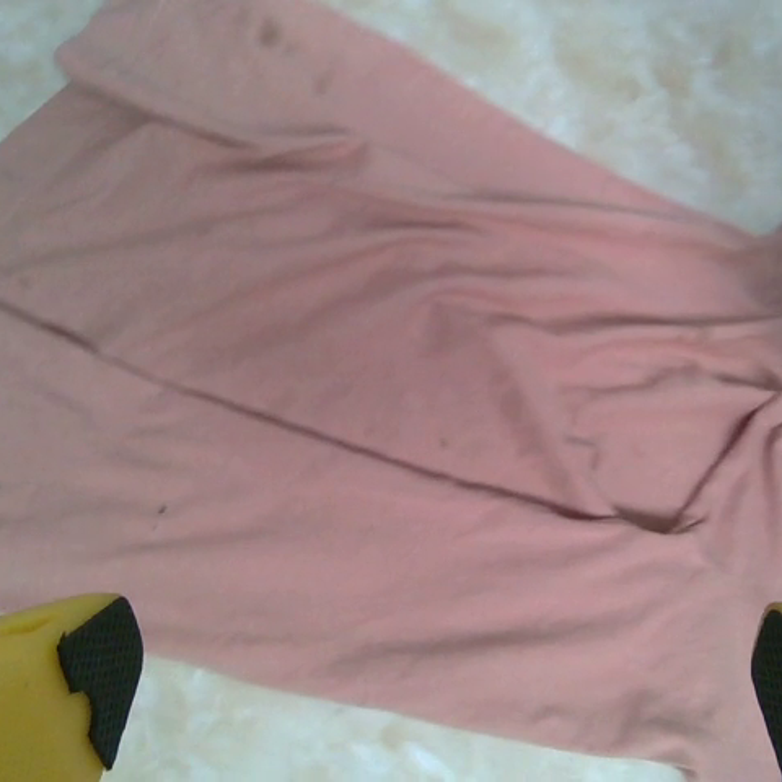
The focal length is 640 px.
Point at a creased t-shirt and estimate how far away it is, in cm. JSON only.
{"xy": [427, 422], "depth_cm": 31.7}
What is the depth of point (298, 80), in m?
0.340
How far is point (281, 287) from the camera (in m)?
0.309
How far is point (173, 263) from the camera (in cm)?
29.6
